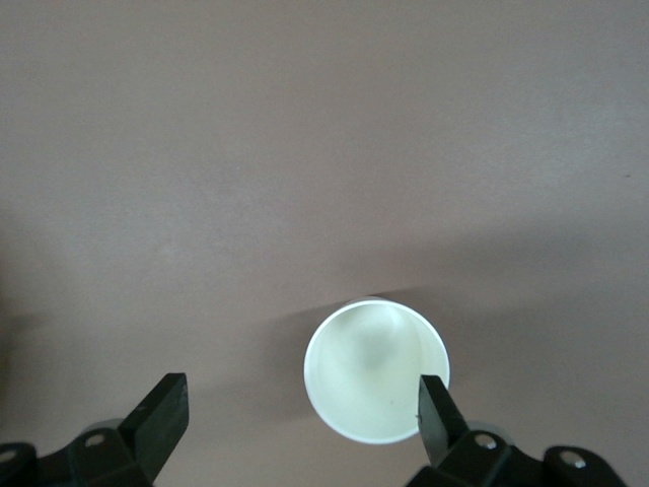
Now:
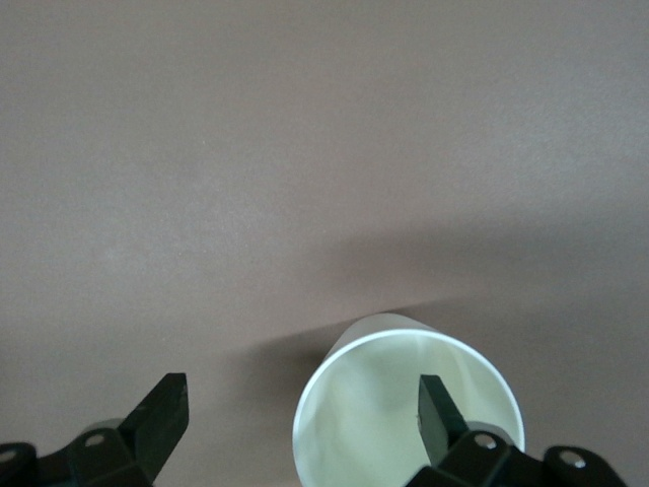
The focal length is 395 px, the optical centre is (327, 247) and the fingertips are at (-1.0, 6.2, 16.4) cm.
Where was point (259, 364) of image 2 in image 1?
[274, 334]
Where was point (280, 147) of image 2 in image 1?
[295, 173]
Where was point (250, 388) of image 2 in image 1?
[268, 351]
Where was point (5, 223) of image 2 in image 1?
[88, 225]
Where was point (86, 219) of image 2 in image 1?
[149, 223]
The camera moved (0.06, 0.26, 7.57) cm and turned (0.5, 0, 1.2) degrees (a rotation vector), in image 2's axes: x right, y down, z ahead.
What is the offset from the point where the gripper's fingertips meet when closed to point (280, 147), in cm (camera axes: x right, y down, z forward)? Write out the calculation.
Same point in image 1: (295, 173)
Lens distortion: small
Corrected for the turn = (295, 173) rotated by (-0.5, 0, -1.2) degrees = (294, 177)
Shift in y = 177 - 147 = 30 px
Pixels from centre = 177 - 247 = -70 px
Depth = (focal length * move down - pixels from centre * move ahead) / shift = (395 * 0.26 - (-70) * 7.57) / 30 = (102.7 - (-529.9)) / 30 = 632.6 / 30 = 21.1 cm
Right of the camera = (x - centre x) * depth / focal length = (280 - 327) * 21.1 / 395 = -2.5 cm
Down from the camera = (y - centre y) * depth / focal length = (147 - 247) * 21.1 / 395 = -5.3 cm
From the fingertips = (right, down, depth) - fingertips = (-2.5, -5.3, 21.1) - (-1.0, 6.2, 16.4) = (-1.5, -11.5, 4.7) cm
Would closing now pinch that exact spot? no
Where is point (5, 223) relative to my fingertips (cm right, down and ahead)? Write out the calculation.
Same point in image 1: (88, 225)
Lens distortion: small
Corrected for the turn = (88, 225) rotated by (-0.5, 0, -1.2) degrees = (88, 233)
Shift in x = 88 - 5 = 83 px
Pixels from centre = 88 - 327 = -239 px
Depth = (focal length * move right - pixels from centre * move ahead) / shift = (395 * 0.06 - (-239) * 7.57) / 83 = (23.7 - (-1809.23)) / 83 = 1832.93 / 83 = 22.1 cm
Right of the camera ~ -18.3 cm
Down from the camera ~ -1.4 cm
From the fingertips = (right, down, depth) - fingertips = (-18.3, -1.4, 22.1) - (-1.0, 6.2, 16.4) = (-17.3, -7.6, 5.7) cm
Would closing now pinch that exact spot? no
